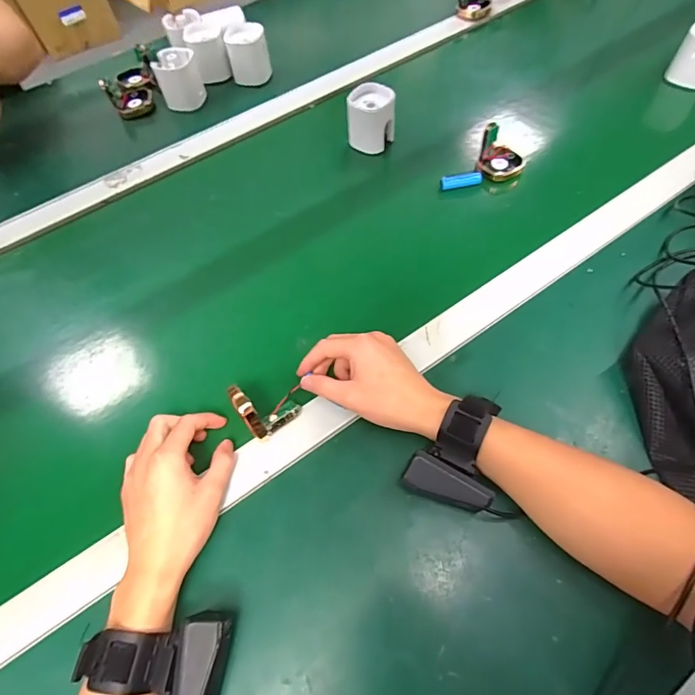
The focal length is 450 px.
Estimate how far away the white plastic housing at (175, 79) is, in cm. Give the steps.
Endpoints: (168, 47), (190, 112)
Actual span ≈ 10.3 cm
Apparent span = √((190 - 168)² + (112 - 47)²) = 69 px
Depth = focal length · actual span / apparent span = 450 · 10.3 / 69 = 67.2 cm
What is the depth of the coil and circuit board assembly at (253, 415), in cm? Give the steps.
Endpoints: (234, 384), (270, 435)
Actual span ≈ 5.6 cm
Apparent span = √((270 - 234)² + (435 - 384)²) = 62 px
Depth = focal length · actual span / apparent span = 450 · 5.6 / 62 = 40.6 cm
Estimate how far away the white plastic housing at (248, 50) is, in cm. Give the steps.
Endpoints: (241, 22), (255, 87)
Actual span ≈ 10.2 cm
Apparent span = √((255 - 241)² + (87 - 22)²) = 66 px
Depth = focal length · actual span / apparent span = 450 · 10.2 / 66 = 69.5 cm
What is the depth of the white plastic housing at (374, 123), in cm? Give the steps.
Endpoints: (371, 82), (371, 155)
Actual span ≈ 9.8 cm
Apparent span = 155 - 82 = 73 px
Depth = focal length · actual span / apparent span = 450 · 9.8 / 73 = 60.4 cm
